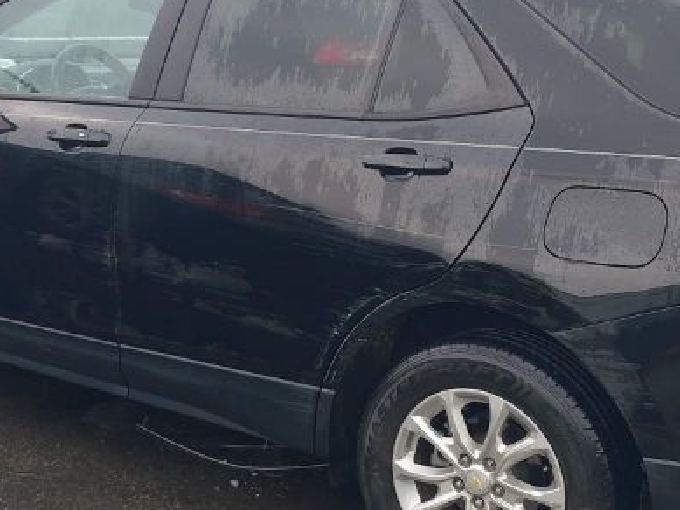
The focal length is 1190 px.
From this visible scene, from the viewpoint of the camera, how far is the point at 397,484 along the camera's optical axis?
3.52 m

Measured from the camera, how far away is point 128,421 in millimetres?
4831

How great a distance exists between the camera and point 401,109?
3533 millimetres

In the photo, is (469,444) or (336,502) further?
(336,502)

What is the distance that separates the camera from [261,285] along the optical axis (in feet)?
12.2

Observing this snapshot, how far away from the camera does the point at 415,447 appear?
350cm

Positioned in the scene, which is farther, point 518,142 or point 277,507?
point 277,507

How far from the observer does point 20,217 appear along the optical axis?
4.29 m

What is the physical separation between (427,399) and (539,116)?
2.84 ft

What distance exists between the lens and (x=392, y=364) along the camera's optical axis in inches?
143

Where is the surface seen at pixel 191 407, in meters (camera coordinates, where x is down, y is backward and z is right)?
(0.51, -4.02, -0.50)

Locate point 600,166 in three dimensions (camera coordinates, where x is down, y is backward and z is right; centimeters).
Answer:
(-24, -317, 70)

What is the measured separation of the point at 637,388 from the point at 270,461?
5.82 ft

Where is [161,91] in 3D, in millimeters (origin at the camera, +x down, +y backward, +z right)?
(-545, -4039, -595)

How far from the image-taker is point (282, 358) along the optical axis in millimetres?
3731

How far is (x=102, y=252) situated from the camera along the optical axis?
4082 millimetres

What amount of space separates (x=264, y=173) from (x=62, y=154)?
2.88 ft

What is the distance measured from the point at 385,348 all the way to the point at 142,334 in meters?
0.92

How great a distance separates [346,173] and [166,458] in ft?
5.02

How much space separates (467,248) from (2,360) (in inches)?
82.2

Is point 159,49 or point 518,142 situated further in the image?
point 159,49
